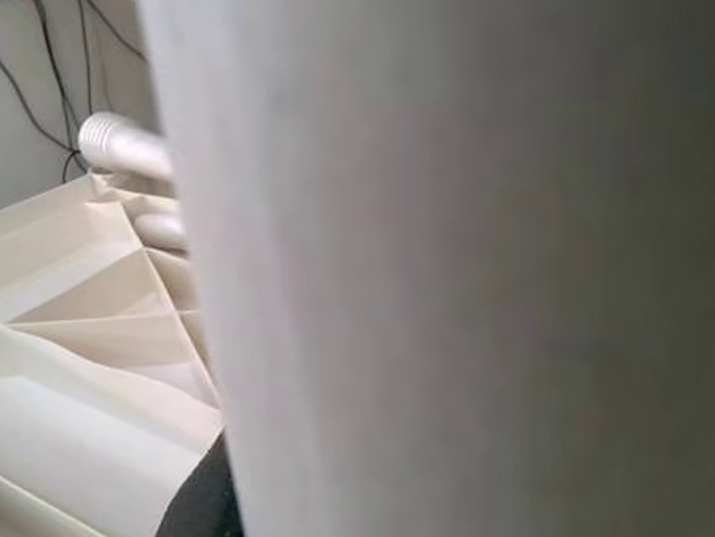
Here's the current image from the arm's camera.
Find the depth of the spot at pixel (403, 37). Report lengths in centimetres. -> around 4.4 cm
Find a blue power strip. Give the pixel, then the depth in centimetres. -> no blue power strip visible
